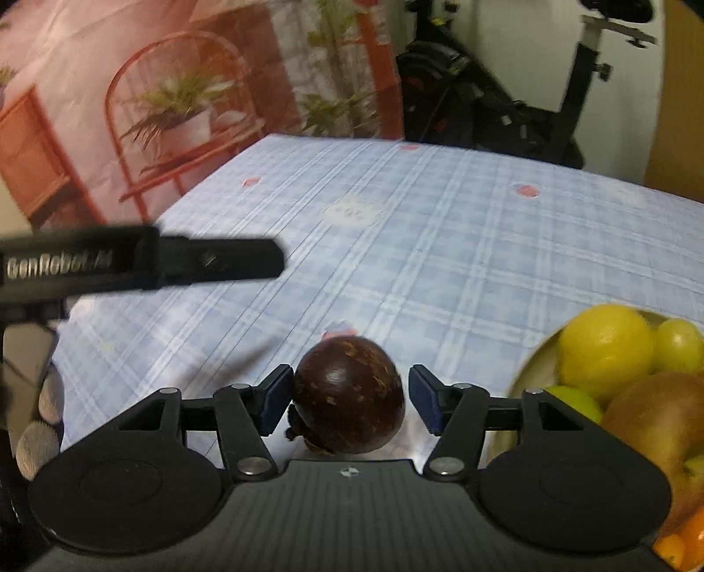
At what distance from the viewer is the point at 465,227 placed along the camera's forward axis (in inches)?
10.95

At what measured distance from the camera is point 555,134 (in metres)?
0.737

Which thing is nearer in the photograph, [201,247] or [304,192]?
[201,247]

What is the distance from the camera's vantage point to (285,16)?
672 millimetres

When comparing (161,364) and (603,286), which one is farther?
(161,364)

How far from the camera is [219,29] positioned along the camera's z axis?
1.980ft

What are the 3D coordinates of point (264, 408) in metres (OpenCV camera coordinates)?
(-0.027, 0.036, 0.095)

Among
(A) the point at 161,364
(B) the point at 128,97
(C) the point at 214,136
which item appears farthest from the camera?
(C) the point at 214,136

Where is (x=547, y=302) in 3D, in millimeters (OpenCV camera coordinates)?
(142, 8, 207)

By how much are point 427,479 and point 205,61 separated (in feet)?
3.116

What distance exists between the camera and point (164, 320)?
271mm

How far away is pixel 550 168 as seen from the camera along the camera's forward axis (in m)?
0.329

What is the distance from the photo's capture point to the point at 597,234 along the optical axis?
0.239 metres

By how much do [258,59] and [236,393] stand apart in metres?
0.946

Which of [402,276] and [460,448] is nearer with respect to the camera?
[460,448]

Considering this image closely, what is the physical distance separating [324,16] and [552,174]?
2.800 ft

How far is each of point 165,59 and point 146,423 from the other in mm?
898

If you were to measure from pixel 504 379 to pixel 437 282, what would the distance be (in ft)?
0.298

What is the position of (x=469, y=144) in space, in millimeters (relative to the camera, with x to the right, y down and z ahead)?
(427, -527, 1044)

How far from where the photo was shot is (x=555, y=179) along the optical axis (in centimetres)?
31.0

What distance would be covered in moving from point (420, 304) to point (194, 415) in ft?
0.583

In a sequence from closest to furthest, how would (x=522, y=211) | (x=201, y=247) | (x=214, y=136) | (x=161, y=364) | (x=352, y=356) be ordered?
1. (x=201, y=247)
2. (x=352, y=356)
3. (x=161, y=364)
4. (x=522, y=211)
5. (x=214, y=136)

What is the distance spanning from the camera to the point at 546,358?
6.24 inches
